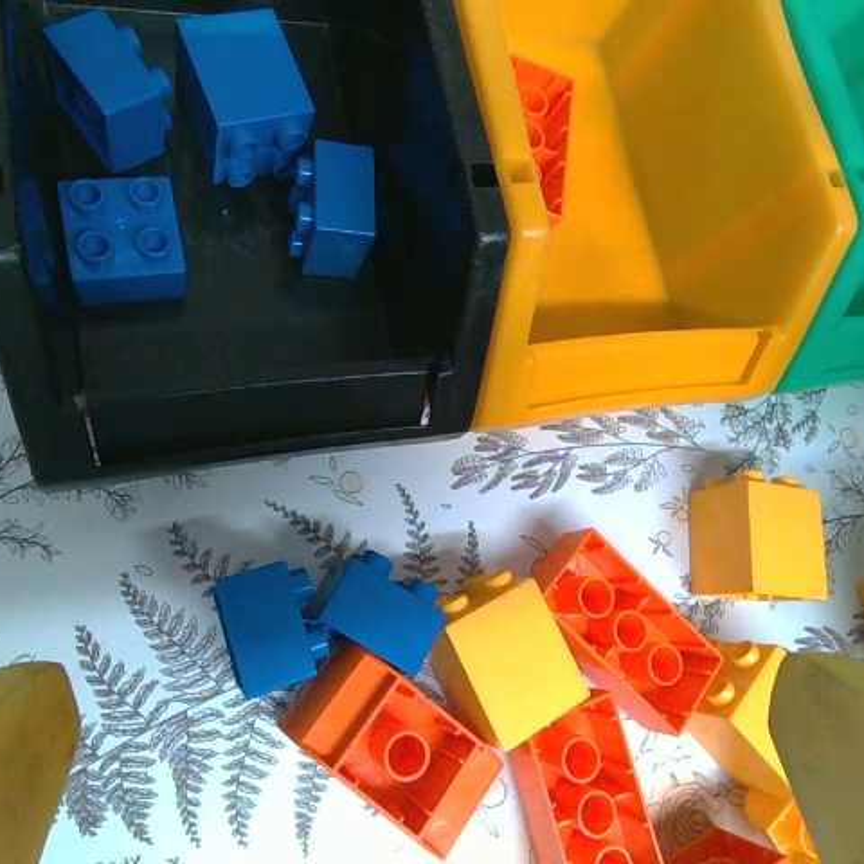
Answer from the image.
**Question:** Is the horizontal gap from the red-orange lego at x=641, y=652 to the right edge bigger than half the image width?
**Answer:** no

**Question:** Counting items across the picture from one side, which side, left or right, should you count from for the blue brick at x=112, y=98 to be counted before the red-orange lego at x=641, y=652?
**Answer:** left

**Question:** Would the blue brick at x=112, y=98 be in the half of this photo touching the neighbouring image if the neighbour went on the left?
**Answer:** yes

